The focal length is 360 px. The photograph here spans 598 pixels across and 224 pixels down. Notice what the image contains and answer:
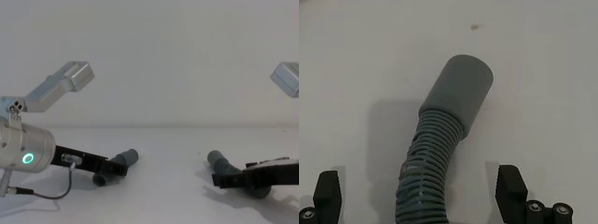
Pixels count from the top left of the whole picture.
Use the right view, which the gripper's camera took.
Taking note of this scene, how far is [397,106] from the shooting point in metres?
0.214

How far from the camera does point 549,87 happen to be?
0.226 metres

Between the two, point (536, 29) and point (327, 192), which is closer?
point (327, 192)

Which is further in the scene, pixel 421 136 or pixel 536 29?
pixel 536 29

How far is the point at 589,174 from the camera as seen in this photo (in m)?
0.196

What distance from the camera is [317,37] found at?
0.780ft

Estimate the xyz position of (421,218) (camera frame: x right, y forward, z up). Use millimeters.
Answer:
(-12, 150, -45)

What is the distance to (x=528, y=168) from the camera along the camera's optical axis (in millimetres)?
196

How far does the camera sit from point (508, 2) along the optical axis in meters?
0.263

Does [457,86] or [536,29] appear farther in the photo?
[536,29]

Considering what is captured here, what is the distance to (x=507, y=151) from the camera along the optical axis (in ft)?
0.661

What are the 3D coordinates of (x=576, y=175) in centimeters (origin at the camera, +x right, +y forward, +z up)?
(6.6, 19.5, -3.4)

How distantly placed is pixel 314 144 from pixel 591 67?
0.172 metres

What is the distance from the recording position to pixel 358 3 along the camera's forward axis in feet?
0.841

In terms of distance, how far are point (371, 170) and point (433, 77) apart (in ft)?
0.230

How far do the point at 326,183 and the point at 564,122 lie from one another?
0.441ft

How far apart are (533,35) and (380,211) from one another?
0.493ft

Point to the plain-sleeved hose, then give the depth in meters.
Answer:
[434, 164], 0.162 meters
